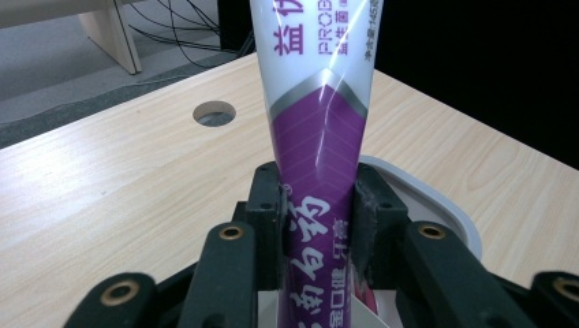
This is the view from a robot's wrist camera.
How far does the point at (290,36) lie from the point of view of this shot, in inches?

3.0 in

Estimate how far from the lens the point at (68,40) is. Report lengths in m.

1.655 m

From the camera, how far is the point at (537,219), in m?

0.285 m

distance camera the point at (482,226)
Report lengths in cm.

27.4 cm

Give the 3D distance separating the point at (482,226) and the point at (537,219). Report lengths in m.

0.062 m

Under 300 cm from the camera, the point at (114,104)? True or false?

true

